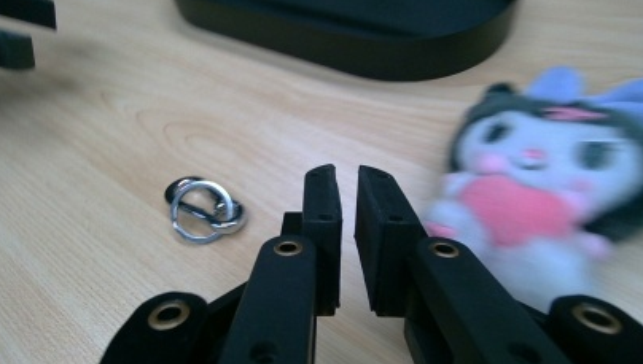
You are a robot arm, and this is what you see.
**Of the point at (96, 127) and the point at (15, 356), is the latter farther from the camera?**
No.

**Would the point at (588, 182) be more than 26cm from the camera in this shot?**
No.

**Looking at this photo, is the point at (478, 92) or the point at (433, 337) farther from where the picture was taken?**
The point at (478, 92).

**i need the depth for the point at (296, 26)
(Unit: cm)**
22.1cm.

